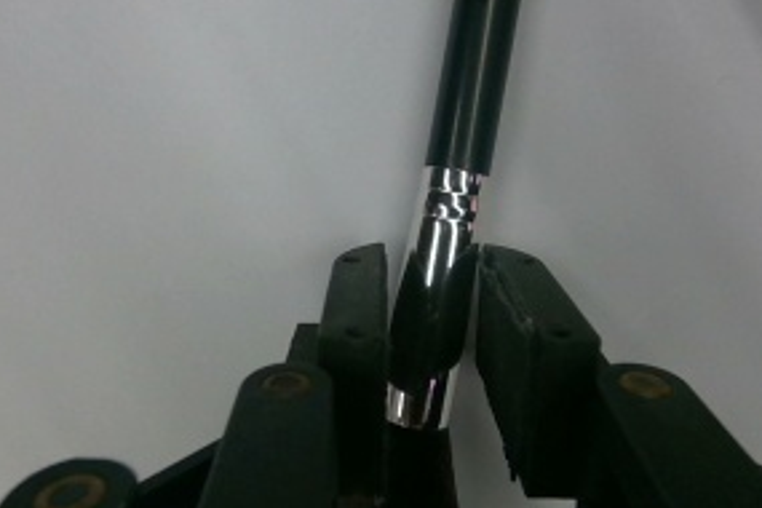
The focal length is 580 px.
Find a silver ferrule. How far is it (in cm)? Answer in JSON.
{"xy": [418, 399], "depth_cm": 8.9}
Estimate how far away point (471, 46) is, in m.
0.09
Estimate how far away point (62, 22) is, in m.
0.11
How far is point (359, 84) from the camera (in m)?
0.11
